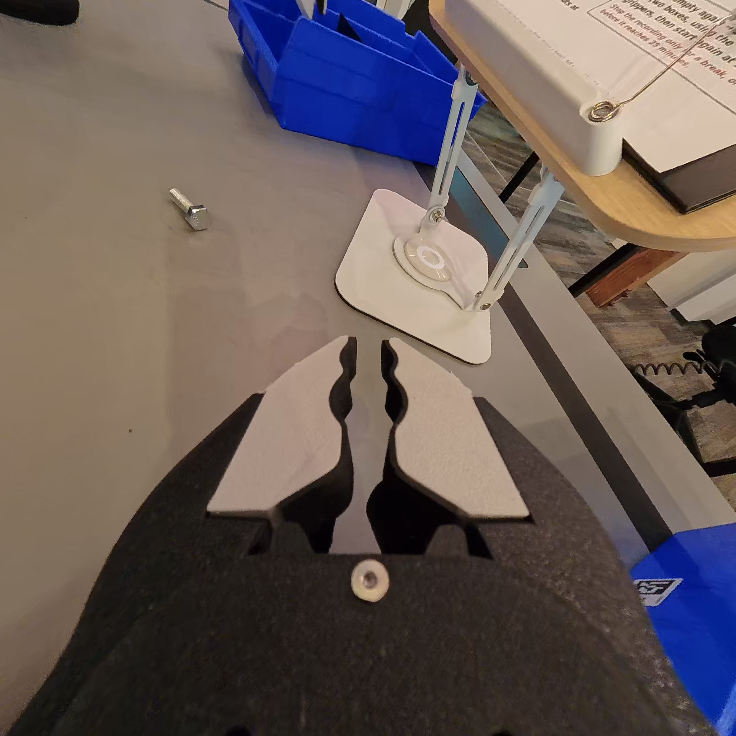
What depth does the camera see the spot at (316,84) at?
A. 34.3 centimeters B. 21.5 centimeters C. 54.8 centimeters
A
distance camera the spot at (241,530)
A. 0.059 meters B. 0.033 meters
A
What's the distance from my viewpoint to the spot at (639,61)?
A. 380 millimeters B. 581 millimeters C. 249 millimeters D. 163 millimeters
D
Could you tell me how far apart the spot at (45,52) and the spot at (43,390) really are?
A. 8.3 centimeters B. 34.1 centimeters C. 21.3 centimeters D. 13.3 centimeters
B
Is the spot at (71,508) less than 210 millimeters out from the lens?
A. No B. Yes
B
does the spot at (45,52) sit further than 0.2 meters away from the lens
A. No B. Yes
B
